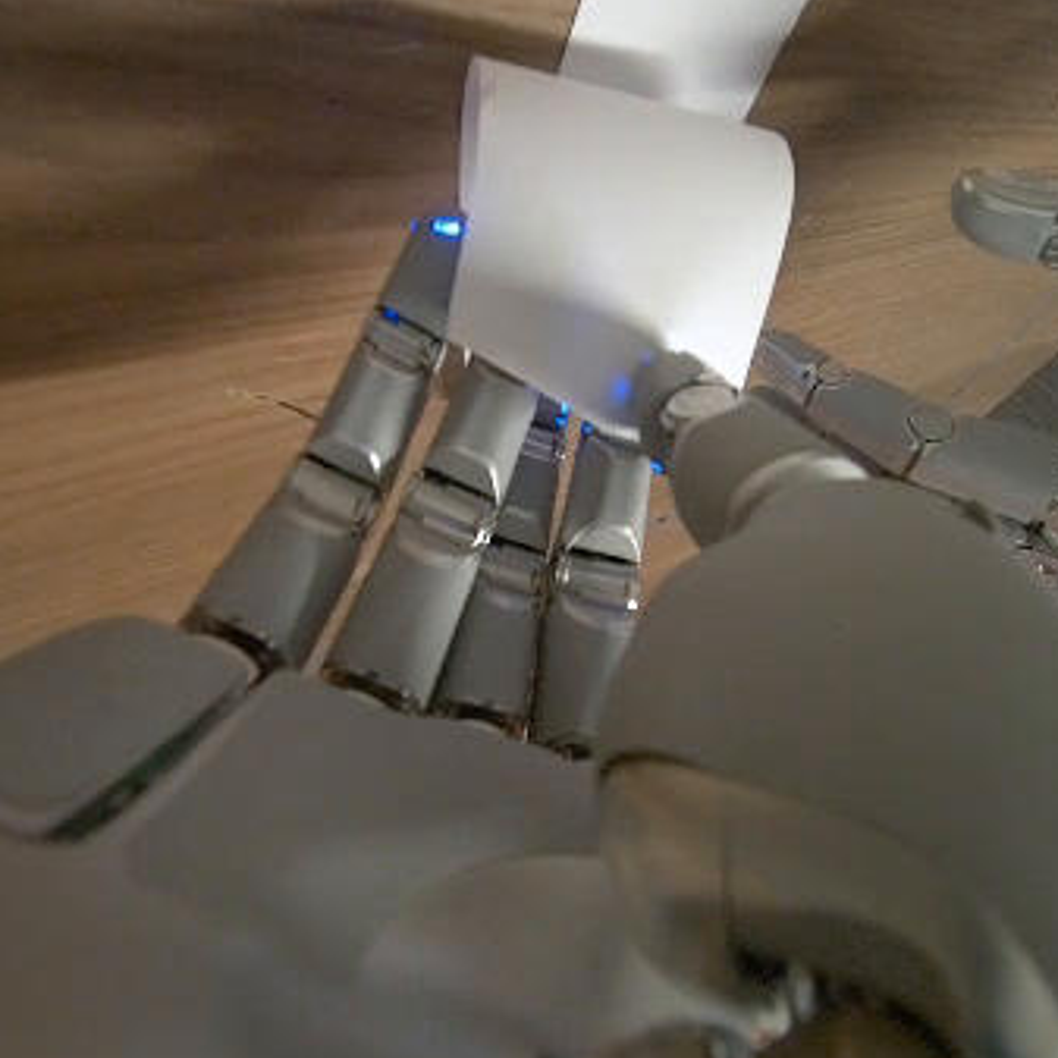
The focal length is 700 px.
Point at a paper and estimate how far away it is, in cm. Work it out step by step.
Location: (623, 189)
Endpoints: (468, 224), (766, 302)
Size in pixels = sqrt((766 - 468)^2 + (302 - 224)^2) = 308 px
Actual size: about 5.4 cm
Depth = focal length * actual size / size in pixels = 700 * 5.4 / 308 = 12.3 cm
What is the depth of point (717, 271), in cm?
12.1
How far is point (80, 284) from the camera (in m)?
0.163
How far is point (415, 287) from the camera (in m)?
0.126
